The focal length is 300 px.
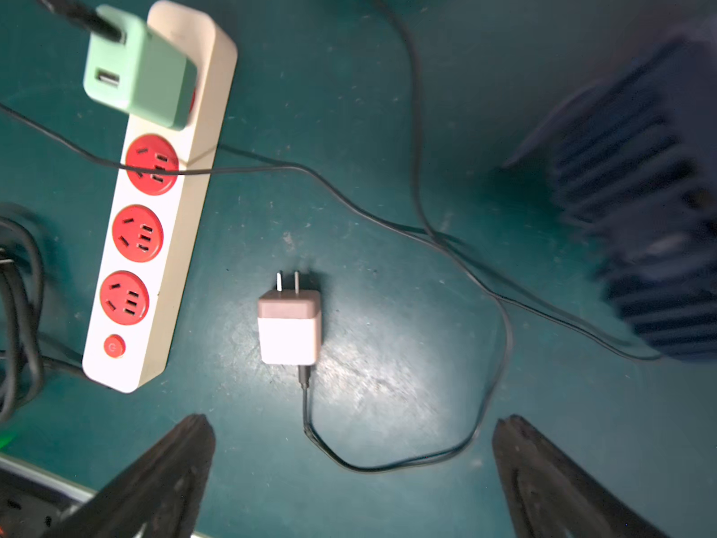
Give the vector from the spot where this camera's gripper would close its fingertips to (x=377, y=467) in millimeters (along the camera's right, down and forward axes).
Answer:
(18, 101, 152)

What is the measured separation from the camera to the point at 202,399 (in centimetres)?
25.0

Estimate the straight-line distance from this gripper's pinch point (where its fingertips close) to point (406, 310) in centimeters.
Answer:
14.1

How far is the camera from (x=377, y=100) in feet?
0.699

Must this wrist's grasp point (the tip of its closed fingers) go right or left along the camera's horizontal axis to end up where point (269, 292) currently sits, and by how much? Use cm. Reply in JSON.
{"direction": "left", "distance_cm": 6.4}

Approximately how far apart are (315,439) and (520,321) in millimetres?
180

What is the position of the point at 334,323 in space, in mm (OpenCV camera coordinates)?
(-19, 39, 235)

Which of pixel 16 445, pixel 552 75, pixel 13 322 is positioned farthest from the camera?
pixel 16 445

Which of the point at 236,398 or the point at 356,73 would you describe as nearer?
the point at 356,73

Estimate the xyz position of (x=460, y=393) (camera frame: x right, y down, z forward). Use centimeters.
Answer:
(7.8, 8.9, 23.6)

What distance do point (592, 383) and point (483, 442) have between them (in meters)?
0.089

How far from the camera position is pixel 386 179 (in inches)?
8.63

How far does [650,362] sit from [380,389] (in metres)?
0.193

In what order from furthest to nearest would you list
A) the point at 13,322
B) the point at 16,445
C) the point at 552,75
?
the point at 16,445, the point at 13,322, the point at 552,75

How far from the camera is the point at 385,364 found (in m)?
0.237

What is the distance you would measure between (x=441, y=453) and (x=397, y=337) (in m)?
0.094

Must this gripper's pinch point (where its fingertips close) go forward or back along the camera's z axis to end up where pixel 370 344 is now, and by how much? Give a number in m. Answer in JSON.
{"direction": "forward", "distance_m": 0.139}

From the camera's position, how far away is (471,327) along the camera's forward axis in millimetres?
229

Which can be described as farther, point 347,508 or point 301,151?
point 347,508

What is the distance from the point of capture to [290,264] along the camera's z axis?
231 millimetres

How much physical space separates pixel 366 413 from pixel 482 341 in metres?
0.104

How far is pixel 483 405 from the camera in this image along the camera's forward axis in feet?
0.774

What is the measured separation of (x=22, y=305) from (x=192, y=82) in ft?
0.694

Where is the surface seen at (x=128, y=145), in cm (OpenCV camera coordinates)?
(-15.7, -7.8, 19.8)

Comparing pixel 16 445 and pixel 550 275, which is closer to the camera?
pixel 550 275

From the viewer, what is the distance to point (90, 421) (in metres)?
0.259

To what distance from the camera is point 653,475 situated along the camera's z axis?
0.772 ft
